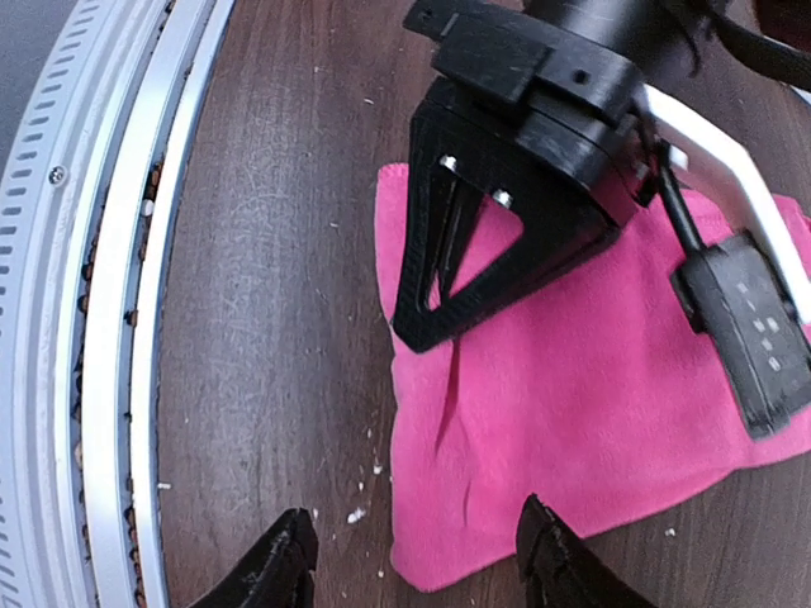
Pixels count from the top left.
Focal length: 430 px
Relative to the jaws, the side-to-side position of the pink towel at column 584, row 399 is 6.7 centimeters right.
By my estimate, the pink towel is 16.0 centimeters from the camera.
